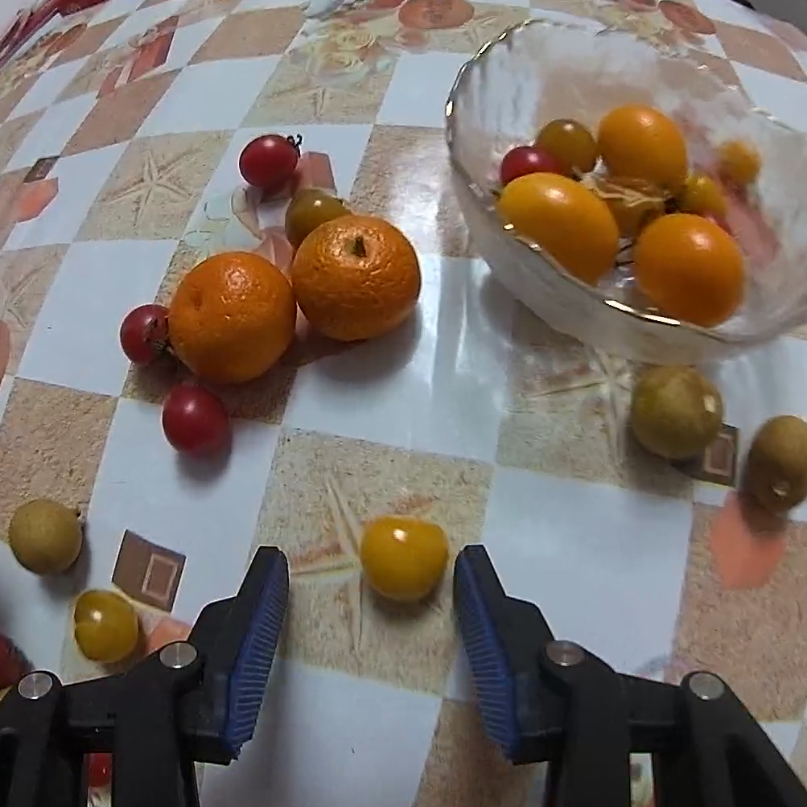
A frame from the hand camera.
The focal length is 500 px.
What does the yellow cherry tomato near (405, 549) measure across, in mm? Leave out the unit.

21

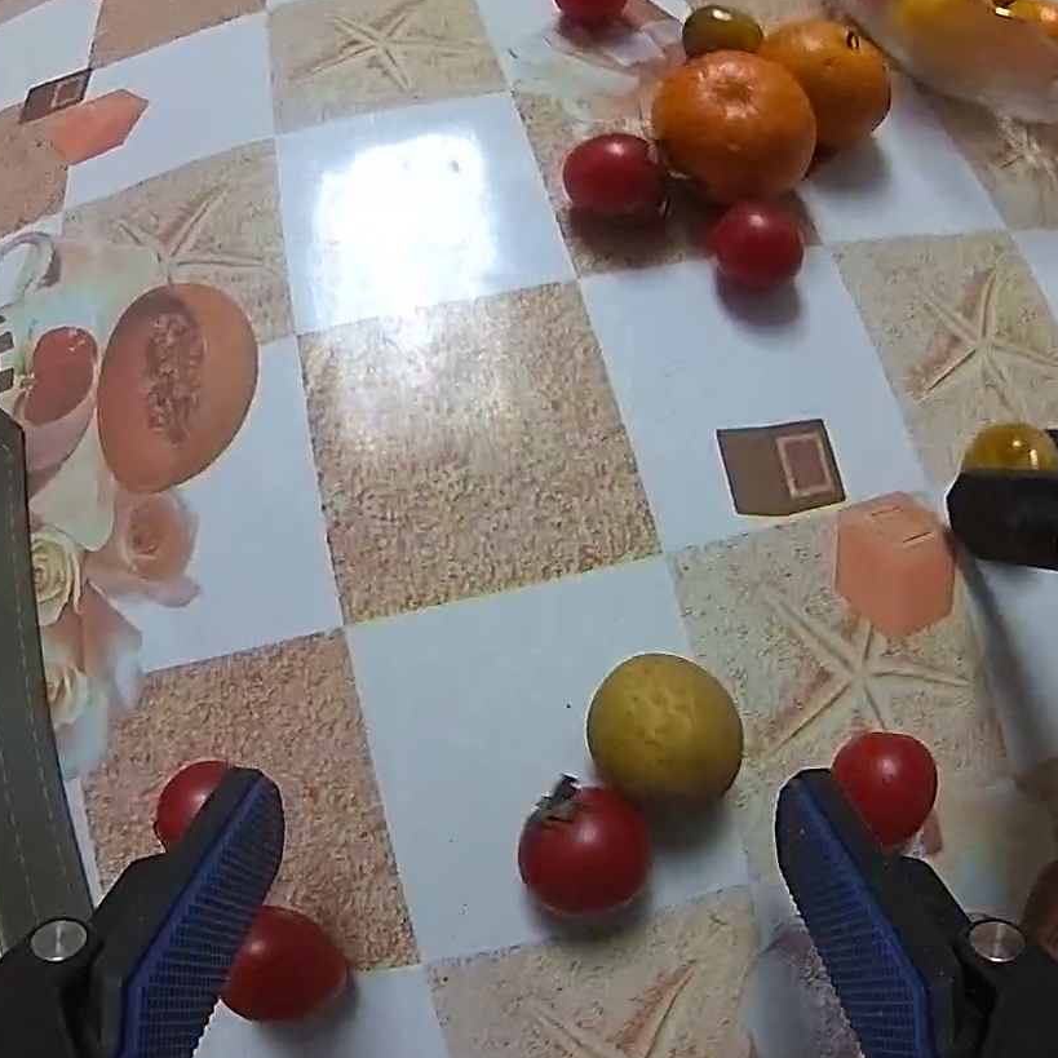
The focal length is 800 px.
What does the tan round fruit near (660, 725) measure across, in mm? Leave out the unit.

25

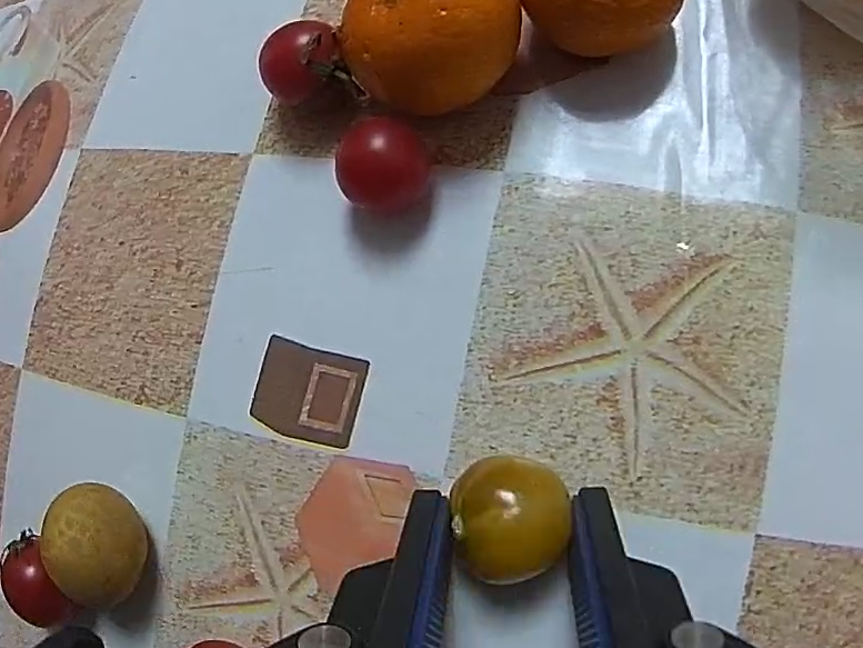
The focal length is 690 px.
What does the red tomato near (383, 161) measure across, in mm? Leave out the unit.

19

